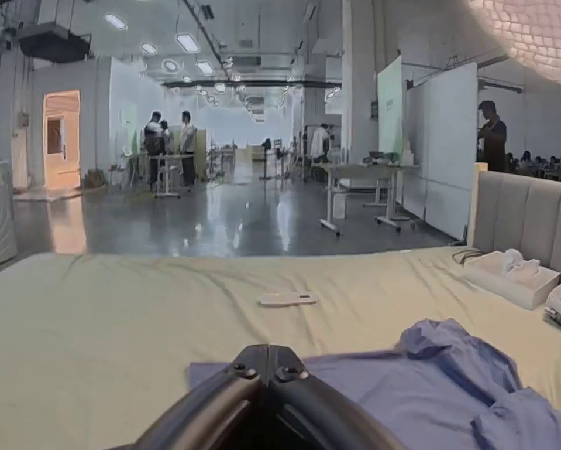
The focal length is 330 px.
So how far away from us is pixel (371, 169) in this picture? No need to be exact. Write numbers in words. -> Three hundred fifty-nine centimetres.
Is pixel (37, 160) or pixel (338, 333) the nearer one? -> Pixel (338, 333).
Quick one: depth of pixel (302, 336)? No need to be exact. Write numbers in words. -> Seventy-four centimetres.
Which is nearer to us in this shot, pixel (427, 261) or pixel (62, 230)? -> Pixel (427, 261).
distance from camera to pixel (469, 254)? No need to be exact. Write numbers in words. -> One hundred twenty-eight centimetres.
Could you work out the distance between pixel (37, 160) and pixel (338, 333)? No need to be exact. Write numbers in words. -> Eight hundred five centimetres.
